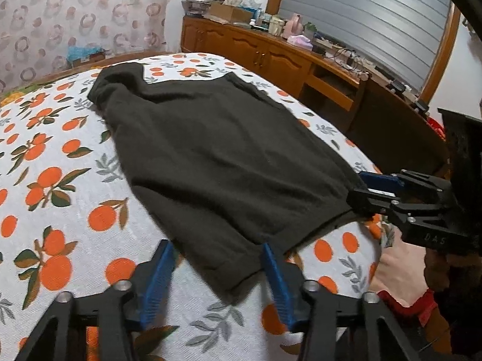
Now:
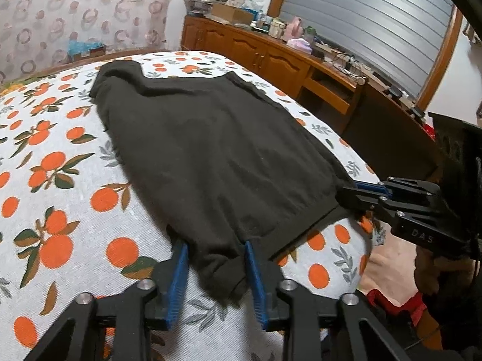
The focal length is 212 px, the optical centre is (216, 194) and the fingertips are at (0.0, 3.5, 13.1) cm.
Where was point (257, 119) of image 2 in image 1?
[260, 122]
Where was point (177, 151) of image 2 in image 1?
[179, 160]
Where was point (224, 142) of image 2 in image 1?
[228, 148]
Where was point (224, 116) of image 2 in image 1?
[226, 120]
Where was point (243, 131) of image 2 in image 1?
[246, 137]
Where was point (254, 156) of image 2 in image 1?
[260, 161]
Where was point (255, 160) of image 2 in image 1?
[261, 164]
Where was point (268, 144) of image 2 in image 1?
[273, 148]
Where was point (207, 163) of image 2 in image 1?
[211, 171]
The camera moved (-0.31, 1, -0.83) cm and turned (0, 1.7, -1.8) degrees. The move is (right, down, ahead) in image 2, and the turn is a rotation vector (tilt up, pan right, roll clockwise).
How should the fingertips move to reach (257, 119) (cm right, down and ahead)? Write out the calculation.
Same point in image 1: (260, 122)
Lens distortion: small
Without the rotation = (260, 122) rotated by (0, -1.7, 1.8) degrees = (256, 124)
Disparity in y = 124 - 119 = 5 px, too small to triangulate
Depth: about 21.8 cm
Right of the camera: about 4.5 cm
Down from the camera: about -8.3 cm
Offset = (right, down, depth) - fingertips = (4.5, -8.3, 21.8) - (0.0, 3.5, 13.1) = (4.5, -11.8, 8.7) cm
Would closing now pinch that exact spot? no
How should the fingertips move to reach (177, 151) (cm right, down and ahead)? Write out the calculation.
Same point in image 1: (179, 160)
Lens distortion: too large to triangulate
Depth: about 16.2 cm
Right of the camera: about -3.1 cm
Down from the camera: about -3.4 cm
Offset = (right, down, depth) - fingertips = (-3.1, -3.4, 16.2) - (0.0, 3.5, 13.1) = (-3.1, -6.9, 3.1) cm
Would closing now pinch that exact spot? no
